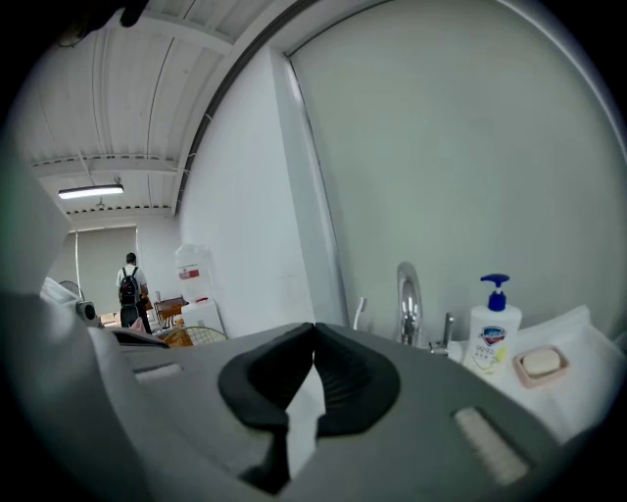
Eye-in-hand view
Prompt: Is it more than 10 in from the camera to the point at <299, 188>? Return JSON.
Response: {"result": true}

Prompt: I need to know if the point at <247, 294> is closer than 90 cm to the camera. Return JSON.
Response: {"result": true}

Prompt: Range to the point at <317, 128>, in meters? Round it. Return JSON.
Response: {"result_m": 0.53}

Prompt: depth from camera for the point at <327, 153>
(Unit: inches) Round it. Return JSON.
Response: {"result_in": 20}

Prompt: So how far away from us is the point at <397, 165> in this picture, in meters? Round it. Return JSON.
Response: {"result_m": 0.38}

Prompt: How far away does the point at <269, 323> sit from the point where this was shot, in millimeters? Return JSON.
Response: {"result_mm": 575}

